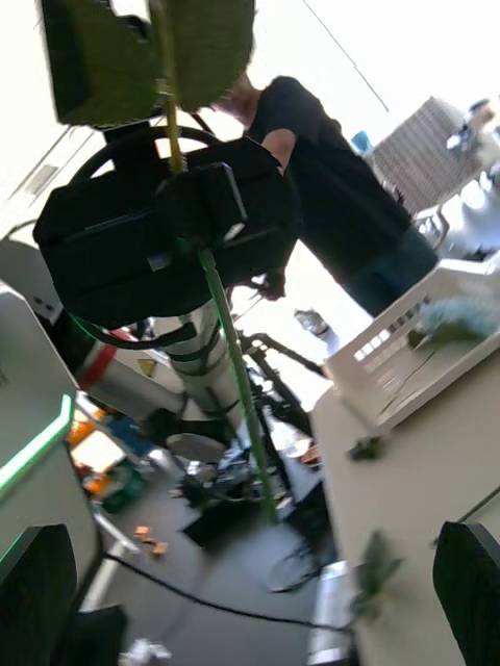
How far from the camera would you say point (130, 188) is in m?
0.18

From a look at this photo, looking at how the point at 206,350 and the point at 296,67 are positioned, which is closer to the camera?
the point at 206,350

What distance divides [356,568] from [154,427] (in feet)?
1.15

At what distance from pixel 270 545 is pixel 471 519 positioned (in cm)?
187.4

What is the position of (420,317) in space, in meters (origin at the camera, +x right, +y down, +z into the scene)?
(0.406, -0.038, 0.945)

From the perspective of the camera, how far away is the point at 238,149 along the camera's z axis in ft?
0.64

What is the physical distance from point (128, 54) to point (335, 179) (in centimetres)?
128.6

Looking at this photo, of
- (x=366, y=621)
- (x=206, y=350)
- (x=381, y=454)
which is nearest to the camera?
(x=206, y=350)

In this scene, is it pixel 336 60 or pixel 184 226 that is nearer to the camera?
pixel 184 226

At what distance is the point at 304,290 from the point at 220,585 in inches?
122.50

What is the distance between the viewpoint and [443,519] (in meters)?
0.54

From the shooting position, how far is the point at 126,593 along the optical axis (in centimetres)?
279.5

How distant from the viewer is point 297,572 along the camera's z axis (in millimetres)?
1848

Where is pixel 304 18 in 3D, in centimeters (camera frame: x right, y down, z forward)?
(58.4, -309.4, 395.2)

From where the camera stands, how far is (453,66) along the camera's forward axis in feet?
11.21

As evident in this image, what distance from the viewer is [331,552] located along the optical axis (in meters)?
1.74

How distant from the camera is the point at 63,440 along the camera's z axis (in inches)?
12.55

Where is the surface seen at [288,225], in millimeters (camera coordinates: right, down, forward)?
(21, -53, 200)

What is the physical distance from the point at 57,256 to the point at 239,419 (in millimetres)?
383

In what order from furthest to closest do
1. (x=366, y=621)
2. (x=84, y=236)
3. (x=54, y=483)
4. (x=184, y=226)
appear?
1. (x=366, y=621)
2. (x=54, y=483)
3. (x=84, y=236)
4. (x=184, y=226)

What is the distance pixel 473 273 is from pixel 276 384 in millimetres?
670

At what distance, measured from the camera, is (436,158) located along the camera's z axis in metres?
4.17

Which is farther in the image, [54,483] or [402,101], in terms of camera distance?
[402,101]
